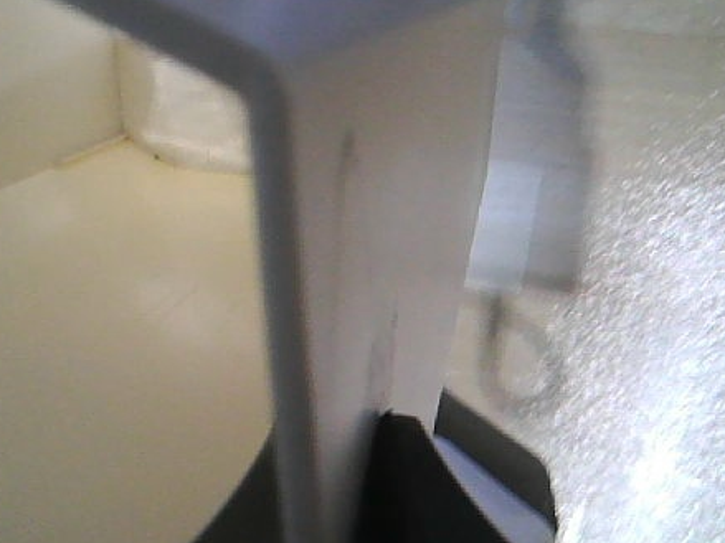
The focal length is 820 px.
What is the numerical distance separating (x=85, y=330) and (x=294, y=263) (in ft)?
1.070

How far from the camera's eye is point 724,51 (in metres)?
0.642

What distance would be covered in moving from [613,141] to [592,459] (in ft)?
0.900

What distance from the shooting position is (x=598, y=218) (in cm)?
69.1

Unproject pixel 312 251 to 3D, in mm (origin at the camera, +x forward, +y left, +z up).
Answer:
(86, 5, 2)

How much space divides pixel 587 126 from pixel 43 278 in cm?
46.3

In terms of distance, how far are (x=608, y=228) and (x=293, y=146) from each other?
657 millimetres

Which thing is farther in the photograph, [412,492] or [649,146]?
[649,146]

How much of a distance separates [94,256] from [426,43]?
13.24 inches

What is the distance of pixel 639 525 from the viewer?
2.339 feet

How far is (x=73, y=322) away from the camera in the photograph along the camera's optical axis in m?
0.384

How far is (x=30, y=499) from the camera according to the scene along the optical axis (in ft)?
0.866

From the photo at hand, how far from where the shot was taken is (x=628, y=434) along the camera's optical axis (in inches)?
27.79

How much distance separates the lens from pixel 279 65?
82 mm

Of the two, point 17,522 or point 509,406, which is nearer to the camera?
point 17,522

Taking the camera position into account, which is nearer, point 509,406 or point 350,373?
point 350,373

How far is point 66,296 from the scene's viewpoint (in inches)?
15.59

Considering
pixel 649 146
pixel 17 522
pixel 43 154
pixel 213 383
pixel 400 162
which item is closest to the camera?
pixel 400 162

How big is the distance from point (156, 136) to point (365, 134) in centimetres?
51.4

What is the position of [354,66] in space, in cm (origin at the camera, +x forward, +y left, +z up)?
(8.8, 0.1, 2.2)

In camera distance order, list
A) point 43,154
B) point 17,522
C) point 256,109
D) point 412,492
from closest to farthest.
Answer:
point 256,109, point 412,492, point 17,522, point 43,154

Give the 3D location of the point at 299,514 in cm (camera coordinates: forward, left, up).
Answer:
(9.0, 0.7, -2.7)

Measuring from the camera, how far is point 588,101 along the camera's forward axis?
0.678m
